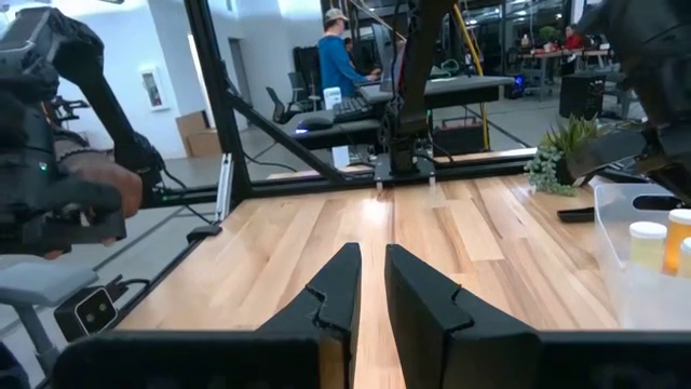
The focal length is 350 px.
Question: I need to know whether the small medicine bottle seen at x=649, y=232 is less than 6 inches from the hand's fingertips. Reply YES or NO.
Answer: NO

